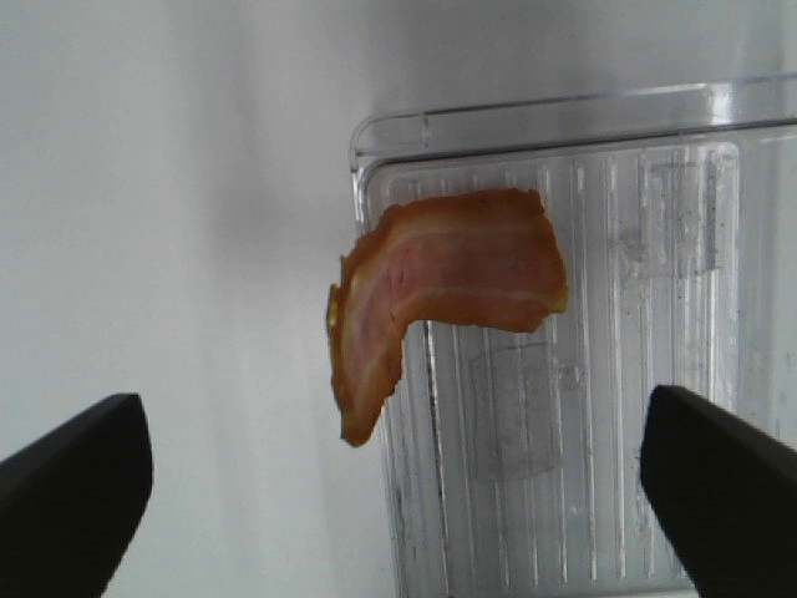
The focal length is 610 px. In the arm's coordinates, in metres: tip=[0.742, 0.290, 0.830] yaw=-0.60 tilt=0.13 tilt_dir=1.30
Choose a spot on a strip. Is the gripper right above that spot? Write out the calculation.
Strip: at (466, 261)
Going straight down, the gripper lands at: (400, 341)
Error right in the image ≈ 0.022 m
Error up in the image ≈ 0.014 m
Image right, in the arm's axes = (cos(yaw), sin(yaw)) = (cos(-0.60), sin(-0.60)) = (0.825, -0.565)
Image up, in the arm's axes = (-sin(yaw), cos(yaw)) = (0.565, 0.825)
Move = error right × image right + error up × image up = 0.022 × (0.825, -0.565) + 0.014 × (0.565, 0.825) = (0.026, -0.001) m
New position = tip + move = (0.742, 0.290) + (0.026, -0.001) = (0.768, 0.289) m
Length of the move = √(0.026² + (-0.001)²) = 0.026 m
Lined up (within 0.02 m)? 0.026 ≥ 0.02, so no
